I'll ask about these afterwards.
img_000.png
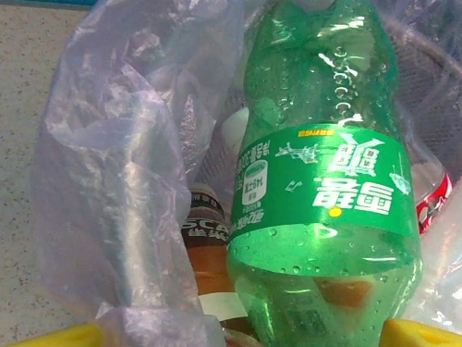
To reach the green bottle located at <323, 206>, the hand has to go right.
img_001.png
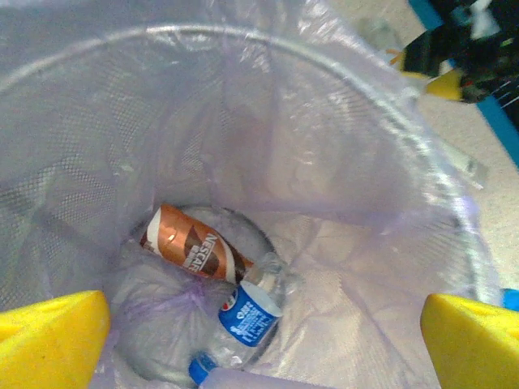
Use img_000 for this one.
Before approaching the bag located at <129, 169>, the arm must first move 3 cm to the left and 4 cm up.
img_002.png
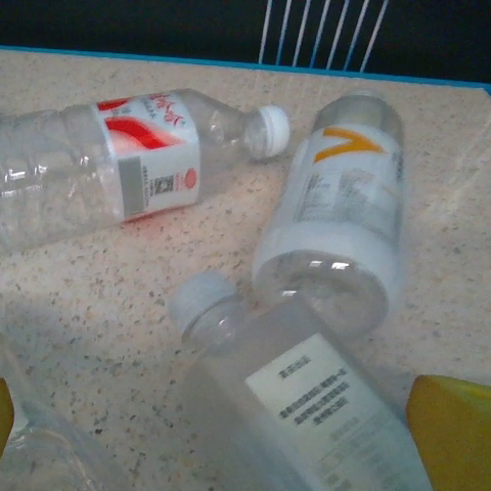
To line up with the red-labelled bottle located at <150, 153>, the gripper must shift left.
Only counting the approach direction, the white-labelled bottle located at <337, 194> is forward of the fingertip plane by 10 cm.
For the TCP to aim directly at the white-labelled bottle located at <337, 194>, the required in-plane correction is 6 cm to the right and 2 cm up.
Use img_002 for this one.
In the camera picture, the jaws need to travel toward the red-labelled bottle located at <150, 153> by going up.
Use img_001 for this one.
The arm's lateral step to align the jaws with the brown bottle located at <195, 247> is 7 cm to the left.
